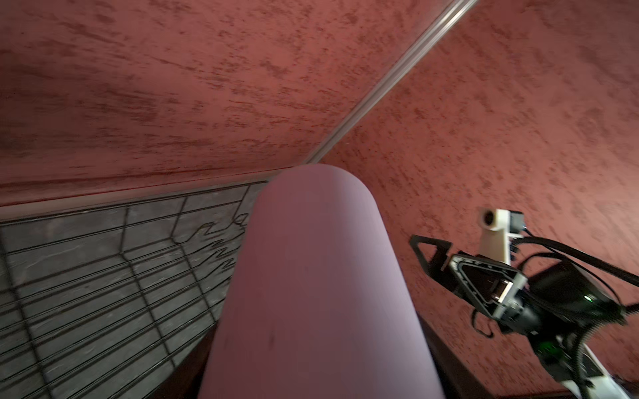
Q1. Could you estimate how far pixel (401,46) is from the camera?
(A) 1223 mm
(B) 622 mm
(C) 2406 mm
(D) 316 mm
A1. B

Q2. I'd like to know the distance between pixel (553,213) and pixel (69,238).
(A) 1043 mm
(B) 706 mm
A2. A

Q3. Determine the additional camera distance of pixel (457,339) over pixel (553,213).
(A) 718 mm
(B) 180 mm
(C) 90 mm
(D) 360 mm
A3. B

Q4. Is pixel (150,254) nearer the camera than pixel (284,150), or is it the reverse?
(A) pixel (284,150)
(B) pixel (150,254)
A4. B

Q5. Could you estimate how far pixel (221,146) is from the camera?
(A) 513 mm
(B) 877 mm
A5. A

